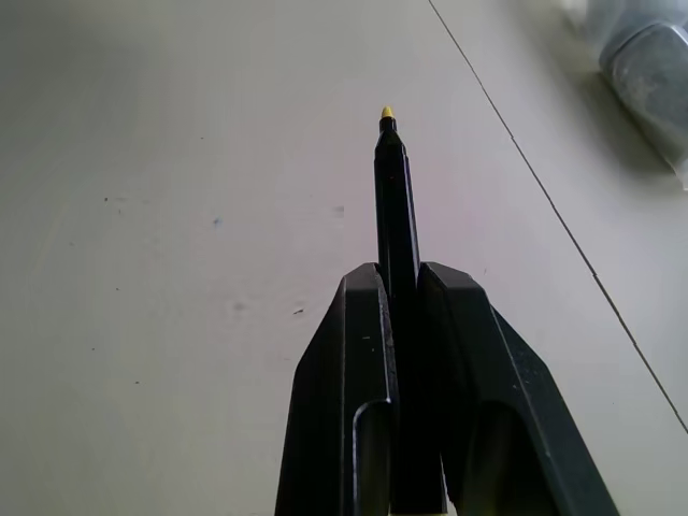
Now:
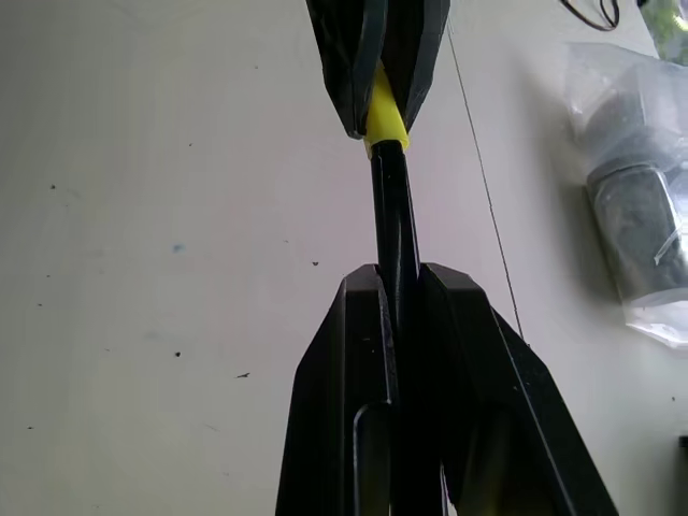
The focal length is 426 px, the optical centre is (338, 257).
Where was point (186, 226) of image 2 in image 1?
[223, 202]
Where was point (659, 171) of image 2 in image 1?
[673, 25]
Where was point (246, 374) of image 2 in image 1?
[306, 308]
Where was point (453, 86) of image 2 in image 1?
[435, 21]
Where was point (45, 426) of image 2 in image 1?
[152, 378]
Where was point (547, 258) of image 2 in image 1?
[576, 149]
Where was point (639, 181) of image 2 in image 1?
[652, 41]
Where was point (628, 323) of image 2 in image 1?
[685, 187]
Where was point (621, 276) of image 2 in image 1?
[663, 144]
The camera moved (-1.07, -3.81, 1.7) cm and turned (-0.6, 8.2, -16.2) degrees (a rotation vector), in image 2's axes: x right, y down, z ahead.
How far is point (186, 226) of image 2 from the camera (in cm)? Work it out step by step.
Match in image 1: (223, 202)
Lens distortion: small
With the camera's turn undone = (223, 202) rotated by (0.6, -8.2, 16.2) degrees = (177, 155)
Shift in y = 155 − 226 = -71 px
Pixels from centre = 155 − 257 = -102 px
Depth = (focal length × move down − pixels from centre × move ahead) / shift = (426 × (-3.81) − (-102) × 1.7) / (-71) = (-1623.06 − (-173.4)) / (-71) = -1449.66 / (-71) = 20.4 cm
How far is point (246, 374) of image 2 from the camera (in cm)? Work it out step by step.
Match in image 1: (306, 308)
Lens distortion: small
With the camera's turn undone = (306, 308) rotated by (0.6, -8.2, 16.2) degrees = (232, 285)
Shift in y = 285 − 374 = -89 px
Pixels from centre = 285 − 257 = 28 px
Depth = (focal length × move down − pixels from centre × move ahead) / shift = (426 × (-3.81) − 28 × 1.7) / (-89) = (-1623.06 − 47.6) / (-89) = -1670.66 / (-89) = 18.8 cm
